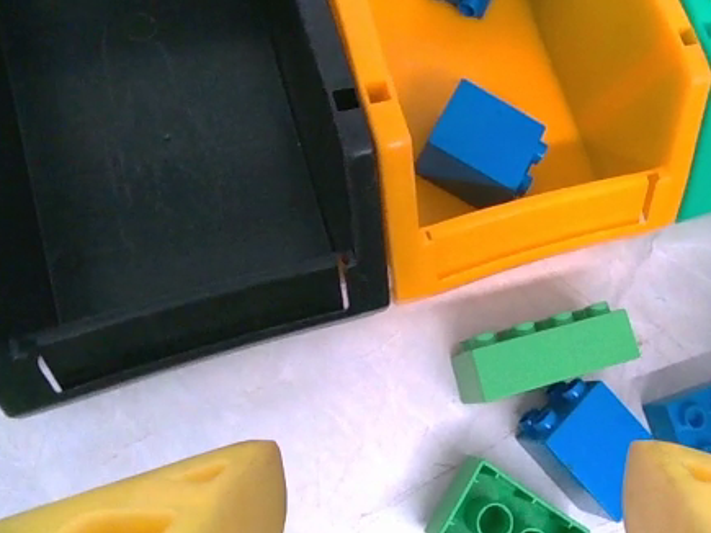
Prompt: In a coordinate system for this image where y increases upward, would the long green brick at x=545, y=352 get a higher y value than the small blue brick at x=582, y=445?
Response: yes

Prompt: Would nudging the small blue brick at x=582, y=445 a little to the right in the camera's view make the gap between the small blue brick at x=582, y=445 and the gripper smaller or larger?
Response: larger

